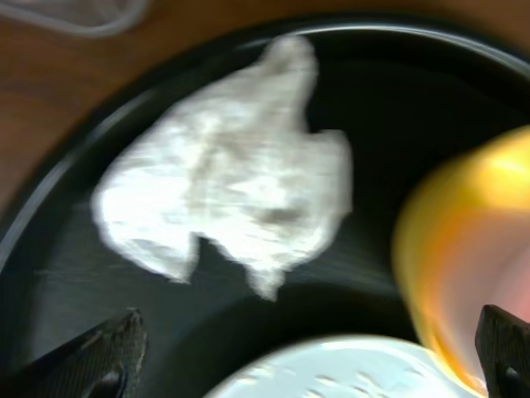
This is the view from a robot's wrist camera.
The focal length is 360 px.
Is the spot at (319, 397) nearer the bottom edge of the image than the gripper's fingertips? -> yes
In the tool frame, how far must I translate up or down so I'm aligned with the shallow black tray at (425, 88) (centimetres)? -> up 4.3
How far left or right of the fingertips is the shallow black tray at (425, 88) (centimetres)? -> right 5.6
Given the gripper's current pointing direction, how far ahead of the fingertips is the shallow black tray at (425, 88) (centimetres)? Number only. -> 11.4
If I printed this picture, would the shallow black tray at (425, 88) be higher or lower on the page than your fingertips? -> higher
